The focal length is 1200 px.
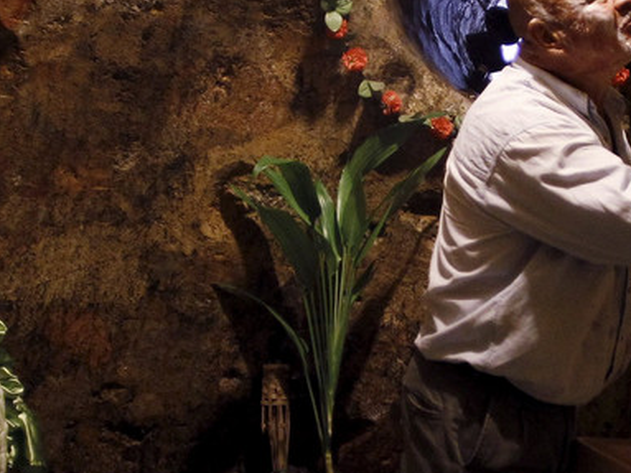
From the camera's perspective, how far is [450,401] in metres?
2.65

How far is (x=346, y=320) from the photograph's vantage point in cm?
365

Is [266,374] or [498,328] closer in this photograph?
[498,328]

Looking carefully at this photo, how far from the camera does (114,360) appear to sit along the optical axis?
385 centimetres

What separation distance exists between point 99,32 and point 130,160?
1.30 feet

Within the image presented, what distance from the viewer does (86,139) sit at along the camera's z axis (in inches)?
150

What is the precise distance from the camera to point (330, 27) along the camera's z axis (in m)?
3.79

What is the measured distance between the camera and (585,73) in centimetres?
276

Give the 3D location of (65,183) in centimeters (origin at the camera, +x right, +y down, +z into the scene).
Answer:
(-77, -16, 381)

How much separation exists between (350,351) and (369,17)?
107cm

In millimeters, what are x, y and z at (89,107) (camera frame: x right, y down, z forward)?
(-691, -390, 3811)

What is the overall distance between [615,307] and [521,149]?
1.44 ft

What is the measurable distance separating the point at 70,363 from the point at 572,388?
180 centimetres

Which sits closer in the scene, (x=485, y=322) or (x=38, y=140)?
(x=485, y=322)

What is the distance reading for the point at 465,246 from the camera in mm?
2696

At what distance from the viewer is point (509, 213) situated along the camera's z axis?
2559mm

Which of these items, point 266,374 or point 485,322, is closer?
point 485,322

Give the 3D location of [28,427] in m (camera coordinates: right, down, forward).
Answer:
(-0.74, 0.50, 3.14)

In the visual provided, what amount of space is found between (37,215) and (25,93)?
37cm

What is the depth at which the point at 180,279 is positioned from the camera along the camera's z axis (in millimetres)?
3866

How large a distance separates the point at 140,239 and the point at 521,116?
163 cm
